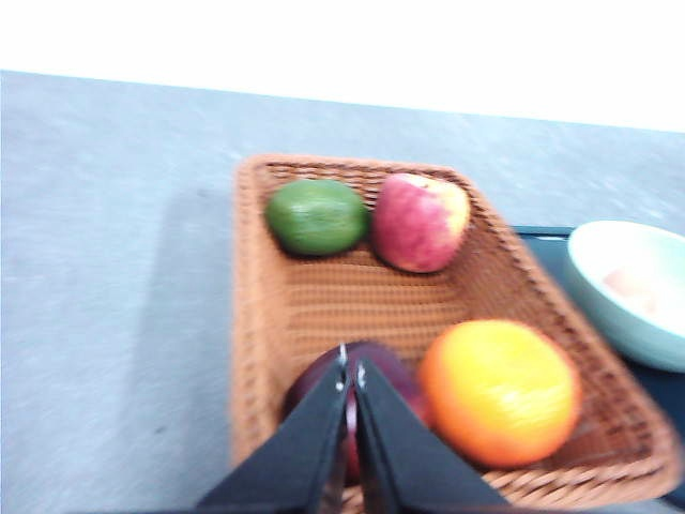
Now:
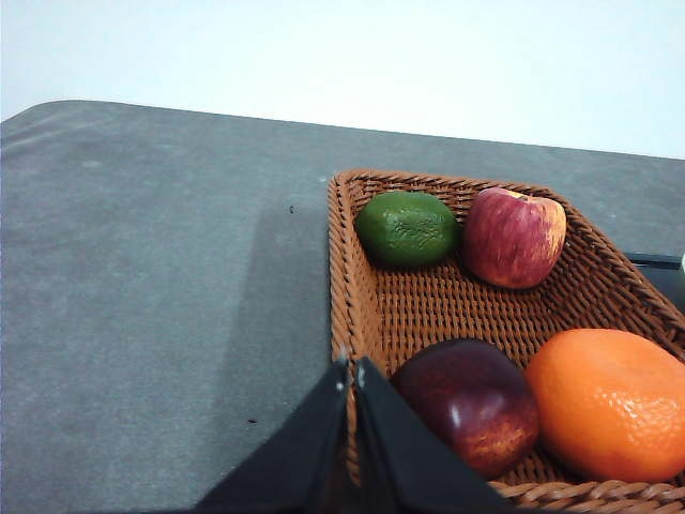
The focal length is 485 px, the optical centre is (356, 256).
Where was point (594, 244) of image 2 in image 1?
[491, 228]
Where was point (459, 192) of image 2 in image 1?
[370, 175]
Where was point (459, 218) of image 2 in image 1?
[370, 201]
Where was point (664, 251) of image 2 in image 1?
[565, 221]
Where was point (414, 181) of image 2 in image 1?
[325, 165]
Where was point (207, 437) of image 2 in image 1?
[112, 452]
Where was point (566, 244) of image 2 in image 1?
[468, 227]
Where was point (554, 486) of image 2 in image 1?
hidden
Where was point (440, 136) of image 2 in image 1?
[360, 103]
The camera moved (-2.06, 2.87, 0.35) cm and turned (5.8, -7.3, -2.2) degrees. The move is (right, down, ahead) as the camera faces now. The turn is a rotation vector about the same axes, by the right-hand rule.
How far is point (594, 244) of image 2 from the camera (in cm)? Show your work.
In image 1: (491, 228)
Lens distortion: small
Without the rotation = (491, 228) rotated by (-5.8, 7.3, 2.2) degrees = (560, 284)
Shift in y = 284 - 244 = 40 px
Pixels from centre = 284 - 256 = 28 px
Depth = (focal length · move down - pixels from centre · move ahead) / shift = (485 · 2.87 - 28 · 0.35) / 40 = (1391.95 - 9.8) / 40 = 1382.15 / 40 = 34.6 cm
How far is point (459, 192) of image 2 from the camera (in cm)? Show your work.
In image 1: (370, 175)
Lens distortion: small
Without the rotation = (370, 175) rotated by (-5.8, 7.3, 2.2) degrees = (434, 226)
Shift in y = 226 - 192 = 34 px
Pixels from centre = 226 - 256 = -30 px
Depth = (focal length · move down - pixels from centre · move ahead) / shift = (485 · 2.87 - (-30) · 0.35) / 34 = (1391.95 - (-10.5)) / 34 = 1402.45 / 34 = 41.2 cm
